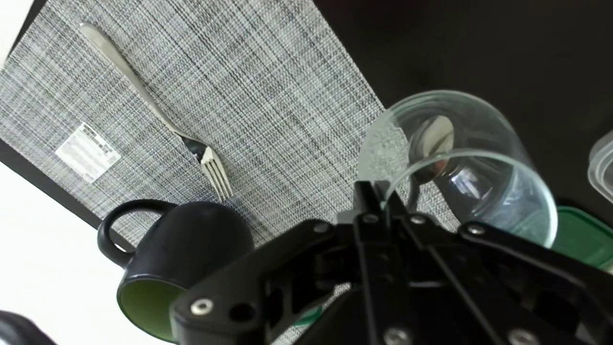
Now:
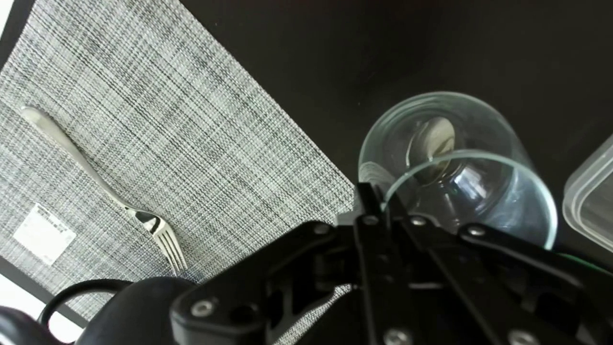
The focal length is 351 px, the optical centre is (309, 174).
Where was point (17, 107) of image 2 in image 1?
[73, 22]
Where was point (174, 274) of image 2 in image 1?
[216, 200]
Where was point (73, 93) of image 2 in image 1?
[135, 14]
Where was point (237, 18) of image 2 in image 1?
out of view
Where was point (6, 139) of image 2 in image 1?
[57, 55]
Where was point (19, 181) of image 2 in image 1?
[66, 99]
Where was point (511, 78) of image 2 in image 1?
[570, 45]
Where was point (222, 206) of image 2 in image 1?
[271, 140]
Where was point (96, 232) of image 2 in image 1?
[142, 155]
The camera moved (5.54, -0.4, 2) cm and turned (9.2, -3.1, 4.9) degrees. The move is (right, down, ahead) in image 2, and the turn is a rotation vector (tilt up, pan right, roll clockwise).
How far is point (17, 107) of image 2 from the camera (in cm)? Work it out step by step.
Match in image 1: (73, 22)
Lens distortion: small
Corrected for the turn = (73, 22) rotated by (-9.2, 3.1, -4.9) degrees = (101, 107)
Parallax in x = 101 - 17 = 84 px
Pixels from centre = 101 - 309 = -208 px
Depth = (focal length × move right - pixels from centre × move ahead) / parallax = (351 × 5.54 - (-208) × 2) / 84 = (1944.54 - (-416)) / 84 = 2360.54 / 84 = 28.1 cm
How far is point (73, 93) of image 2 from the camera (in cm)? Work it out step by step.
Match in image 1: (135, 14)
Lens distortion: small
Corrected for the turn = (135, 14) rotated by (-9.2, 3.1, -4.9) degrees = (157, 94)
Parallax in x = 157 - 73 = 84 px
Pixels from centre = 157 - 309 = -152 px
Depth = (focal length × move right - pixels from centre × move ahead) / parallax = (351 × 5.54 - (-152) × 2) / 84 = (1944.54 - (-304)) / 84 = 2248.54 / 84 = 26.8 cm
